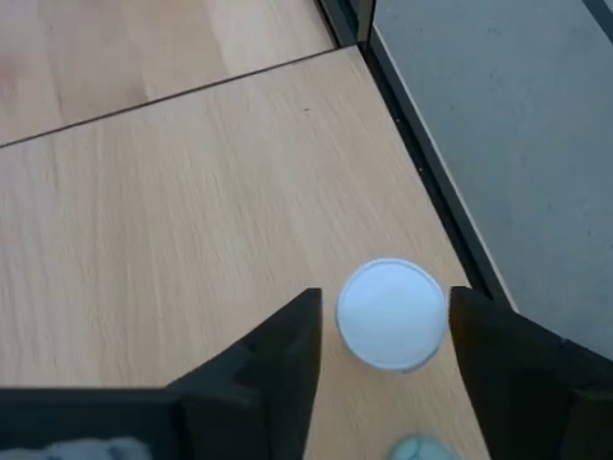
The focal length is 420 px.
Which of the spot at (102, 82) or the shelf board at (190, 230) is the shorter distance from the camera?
The shelf board at (190, 230)
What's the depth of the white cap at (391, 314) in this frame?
9.3 centimetres
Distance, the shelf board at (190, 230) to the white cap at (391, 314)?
10.1 centimetres
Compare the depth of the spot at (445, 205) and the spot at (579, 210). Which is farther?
The spot at (579, 210)
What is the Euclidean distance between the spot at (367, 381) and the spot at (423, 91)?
88.9 centimetres
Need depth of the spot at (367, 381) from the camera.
14.7 centimetres
